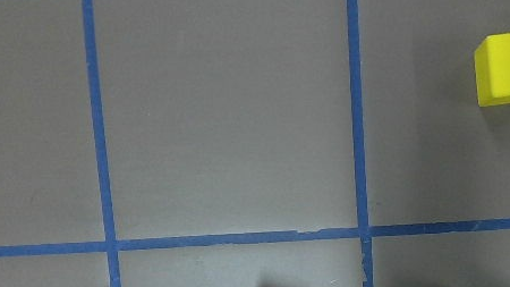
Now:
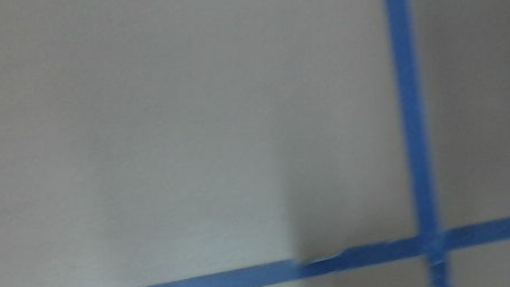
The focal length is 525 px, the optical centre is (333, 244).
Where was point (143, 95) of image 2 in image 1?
[237, 145]
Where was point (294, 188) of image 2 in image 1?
[302, 197]
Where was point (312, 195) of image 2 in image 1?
[310, 202]
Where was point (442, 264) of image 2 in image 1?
[368, 243]
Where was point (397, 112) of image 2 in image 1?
[355, 168]
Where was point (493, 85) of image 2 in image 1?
[401, 161]
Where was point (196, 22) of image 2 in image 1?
[267, 115]
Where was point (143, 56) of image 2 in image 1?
[240, 127]
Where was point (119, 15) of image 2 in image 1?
[232, 107]
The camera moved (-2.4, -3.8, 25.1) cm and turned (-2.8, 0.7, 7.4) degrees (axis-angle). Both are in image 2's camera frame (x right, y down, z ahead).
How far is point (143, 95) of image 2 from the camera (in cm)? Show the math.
Match in image 1: (237, 145)
Lens distortion: small
Corrected for the turn = (237, 145) rotated by (2.8, -0.7, -7.4) degrees = (216, 132)
Disparity in x = 216 - 143 = 73 px
Pixels from centre = 216 - 333 = -117 px
Depth = (focal length * move right - pixels from centre * move ahead) / disparity = (525 * (-2.4) - (-117) * 25.1) / 73 = (-1260 - (-2936.7)) / 73 = 1676.7 / 73 = 23.0 cm
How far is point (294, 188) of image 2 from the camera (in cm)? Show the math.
Match in image 1: (302, 197)
Lens distortion: small
Corrected for the turn = (302, 197) rotated by (2.8, -0.7, -7.4) degrees = (288, 176)
Disparity in y = 176 - 188 = -12 px
Pixels from centre = 176 - 244 = -68 px
Depth = (focal length * move down - pixels from centre * move ahead) / disparity = (525 * (-3.8) - (-68) * 25.1) / (-12) = (-1995 - (-1706.8)) / (-12) = -288.2 / (-12) = 24.0 cm
